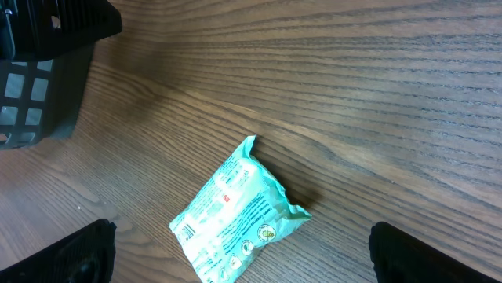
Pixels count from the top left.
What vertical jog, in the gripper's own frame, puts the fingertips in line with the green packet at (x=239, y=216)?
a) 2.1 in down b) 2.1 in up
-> a
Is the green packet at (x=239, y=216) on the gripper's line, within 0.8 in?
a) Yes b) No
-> b
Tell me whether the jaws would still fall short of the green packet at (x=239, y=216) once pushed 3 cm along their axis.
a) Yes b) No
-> a
